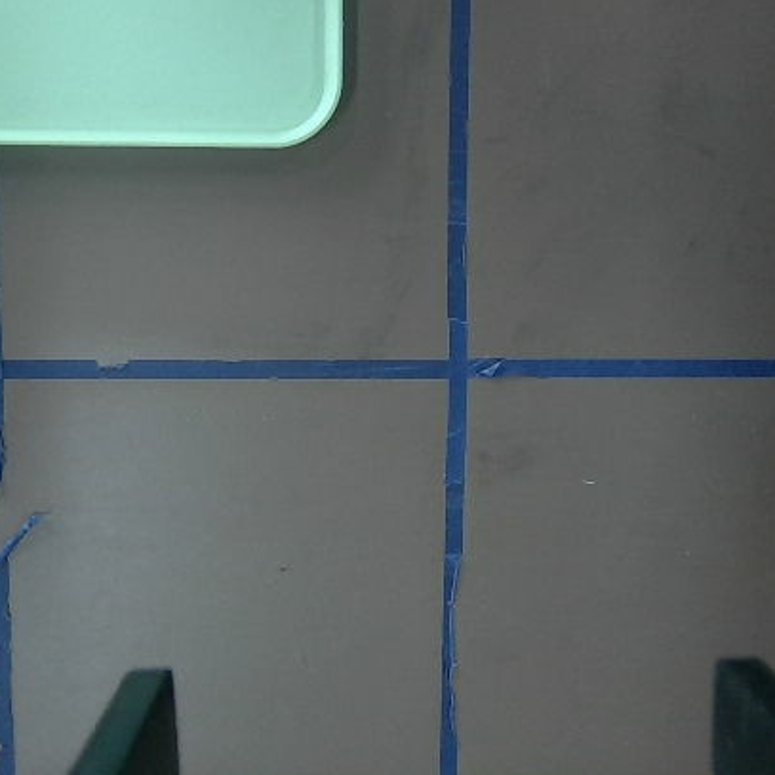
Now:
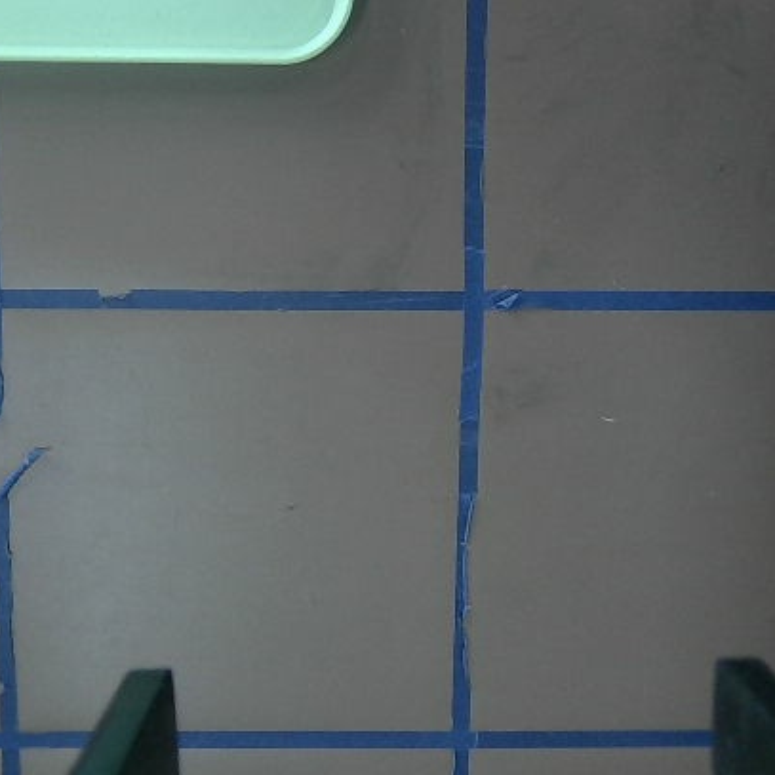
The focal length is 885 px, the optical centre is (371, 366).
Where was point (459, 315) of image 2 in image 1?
[444, 382]
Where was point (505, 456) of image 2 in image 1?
[489, 518]
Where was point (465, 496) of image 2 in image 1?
[451, 556]
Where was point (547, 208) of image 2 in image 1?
[527, 281]
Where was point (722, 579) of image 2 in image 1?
[700, 636]
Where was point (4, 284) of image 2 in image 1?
[6, 355]
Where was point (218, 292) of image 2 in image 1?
[212, 362]
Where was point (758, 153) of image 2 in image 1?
[727, 228]
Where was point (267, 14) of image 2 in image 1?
[259, 99]
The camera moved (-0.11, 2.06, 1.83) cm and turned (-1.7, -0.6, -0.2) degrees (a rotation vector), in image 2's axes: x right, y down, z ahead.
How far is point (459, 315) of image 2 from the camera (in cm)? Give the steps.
Match in image 1: (444, 382)
Lens distortion: small
Corrected for the turn = (444, 382) rotated by (1.7, 0.6, 0.2) degrees = (453, 356)
Shift in y = 356 - 315 = 41 px
Pixels from centre = 356 - 366 = -10 px
Depth = (focal length * move down - pixels from centre * move ahead) / shift = (885 * 2.06 - (-10) * 1.83) / 41 = (1823.1 - (-18.3)) / 41 = 1841.4 / 41 = 44.9 cm
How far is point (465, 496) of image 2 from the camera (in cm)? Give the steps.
Match in image 1: (451, 556)
Lens distortion: small
Corrected for the turn = (451, 556) rotated by (1.7, 0.6, 0.2) degrees = (459, 529)
Shift in y = 529 - 496 = 33 px
Pixels from centre = 529 - 366 = 163 px
Depth = (focal length * move down - pixels from centre * move ahead) / shift = (885 * 2.06 - 163 * 1.83) / 33 = (1823.1 - 298.29) / 33 = 1524.81 / 33 = 46.2 cm
